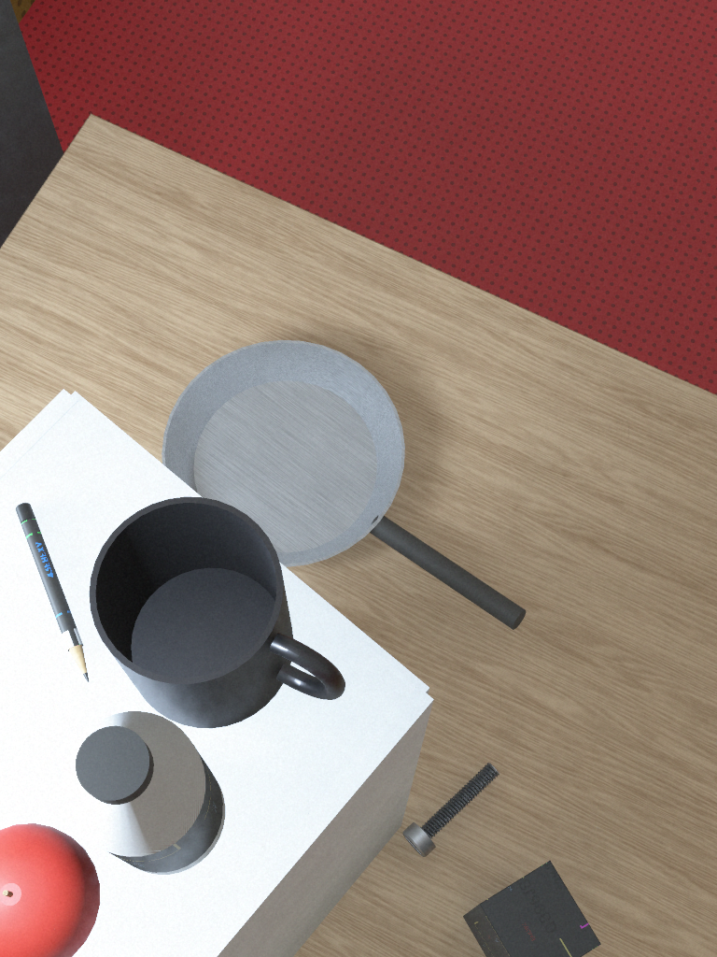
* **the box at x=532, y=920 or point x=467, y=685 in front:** The box at x=532, y=920.
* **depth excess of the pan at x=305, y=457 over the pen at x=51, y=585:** 0.67 m.
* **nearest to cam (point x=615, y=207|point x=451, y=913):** Point x=451, y=913.
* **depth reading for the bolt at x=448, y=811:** 1.30 m.
